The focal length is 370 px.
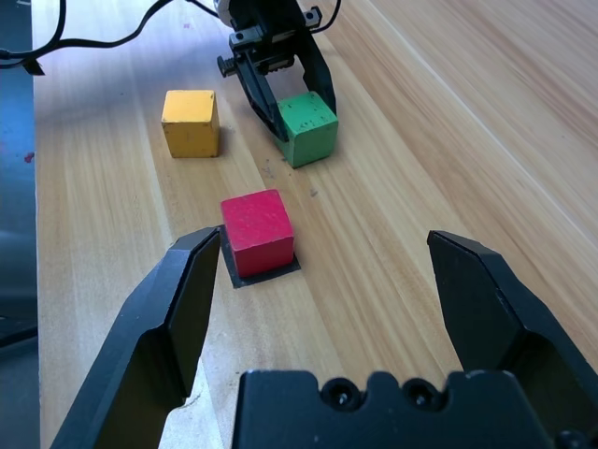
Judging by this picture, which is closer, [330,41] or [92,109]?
[92,109]

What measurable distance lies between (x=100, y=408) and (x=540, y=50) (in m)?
0.55

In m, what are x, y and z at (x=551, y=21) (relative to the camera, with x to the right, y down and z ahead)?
(0.330, -0.258, 0.466)

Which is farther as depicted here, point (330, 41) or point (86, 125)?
point (330, 41)

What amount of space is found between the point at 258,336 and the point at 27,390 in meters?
0.89

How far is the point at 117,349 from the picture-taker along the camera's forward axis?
0.243 ft

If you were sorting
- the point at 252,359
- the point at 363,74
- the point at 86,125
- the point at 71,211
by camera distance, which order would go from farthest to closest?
1. the point at 363,74
2. the point at 86,125
3. the point at 71,211
4. the point at 252,359

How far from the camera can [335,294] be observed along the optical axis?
255 mm

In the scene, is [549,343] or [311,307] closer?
[549,343]

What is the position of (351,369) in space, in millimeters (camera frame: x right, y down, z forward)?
(36, 89, 226)

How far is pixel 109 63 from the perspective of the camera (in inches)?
14.48

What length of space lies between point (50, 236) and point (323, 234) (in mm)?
200

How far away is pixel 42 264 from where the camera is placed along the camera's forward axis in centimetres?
25.3

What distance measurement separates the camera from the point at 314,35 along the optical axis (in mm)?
419

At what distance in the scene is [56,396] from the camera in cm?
20.9

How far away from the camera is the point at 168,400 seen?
0.298 feet

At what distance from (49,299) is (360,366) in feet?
0.67

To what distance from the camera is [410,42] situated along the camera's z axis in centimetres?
42.6

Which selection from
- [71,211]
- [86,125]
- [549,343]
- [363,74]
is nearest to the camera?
[549,343]

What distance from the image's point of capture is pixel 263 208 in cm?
24.6

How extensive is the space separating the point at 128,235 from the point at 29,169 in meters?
1.16

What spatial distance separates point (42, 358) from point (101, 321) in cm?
3.7

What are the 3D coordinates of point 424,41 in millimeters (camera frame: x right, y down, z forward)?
(154, -214, 428)
